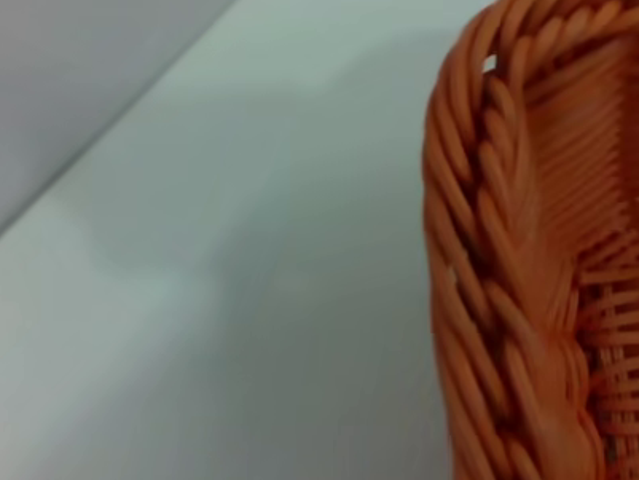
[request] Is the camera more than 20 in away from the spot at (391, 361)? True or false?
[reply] false
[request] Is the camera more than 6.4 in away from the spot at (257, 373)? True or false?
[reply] true
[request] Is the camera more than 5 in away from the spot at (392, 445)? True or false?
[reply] true
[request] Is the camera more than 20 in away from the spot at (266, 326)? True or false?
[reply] false
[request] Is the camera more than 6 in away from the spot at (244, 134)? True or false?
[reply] true
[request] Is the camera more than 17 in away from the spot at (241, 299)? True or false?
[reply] false
